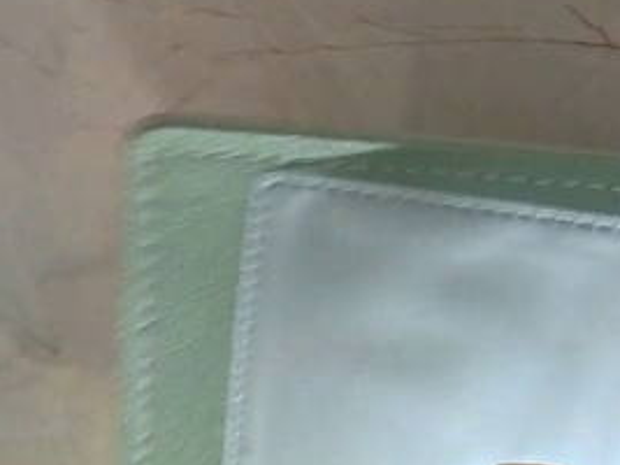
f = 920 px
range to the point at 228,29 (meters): 0.15
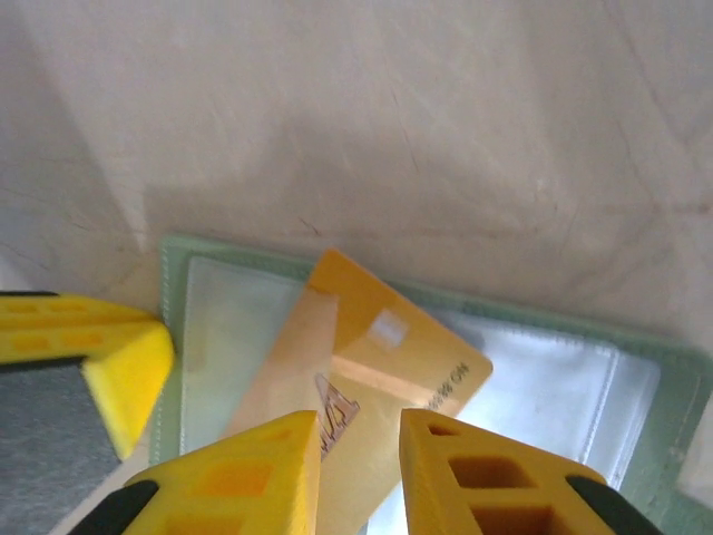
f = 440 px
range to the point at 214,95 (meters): 0.13
